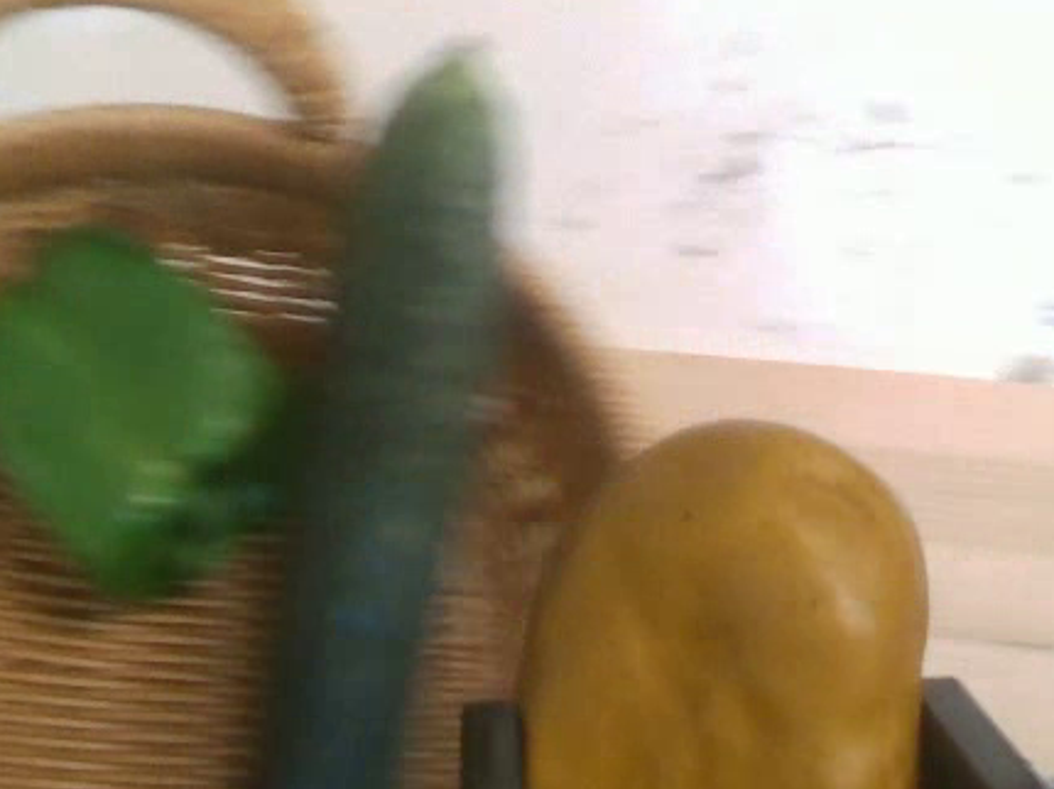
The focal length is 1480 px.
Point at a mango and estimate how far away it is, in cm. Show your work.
Location: (731, 706)
Opposite edges: (523, 711), (920, 711)
Apparent size = 920 - 523 = 397 px
Physical size: about 4.5 cm
Distance = focal length * physical size / apparent size = 1480 * 4.5 / 397 = 16.8 cm
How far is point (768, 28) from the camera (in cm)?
40.8
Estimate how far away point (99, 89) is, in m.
0.410
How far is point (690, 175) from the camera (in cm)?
40.0
